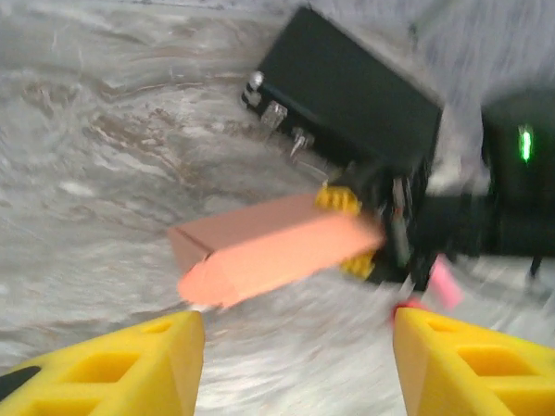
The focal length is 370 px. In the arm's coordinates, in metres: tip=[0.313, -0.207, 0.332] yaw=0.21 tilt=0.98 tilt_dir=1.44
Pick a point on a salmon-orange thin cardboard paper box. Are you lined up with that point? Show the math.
Salmon-orange thin cardboard paper box: pixel (236, 256)
Where the gripper would land if it went straight down: (152, 359)
Gap right in the picture ≈ 0.027 m
Gap up in the picture ≈ 0.063 m
Picture right, in the arm's axes = (cos(yaw), sin(yaw)) = (cos(0.21), sin(0.21)) = (0.978, 0.208)
Picture up, in the arm's axes = (-sin(yaw), cos(yaw)) = (-0.208, 0.978)
Move = gap right × picture right + gap up × picture up = 0.027 × (0.978, 0.208) + 0.063 × (-0.208, 0.978) = (0.013, 0.067) m
Goal = tip + move = (0.313, -0.207) + (0.013, 0.067) = (0.326, -0.140) m
Distance to move = √(0.013² + 0.067²) = 0.068 m
Lined up (within 0.02 m)? 0.068 ≥ 0.02, so no
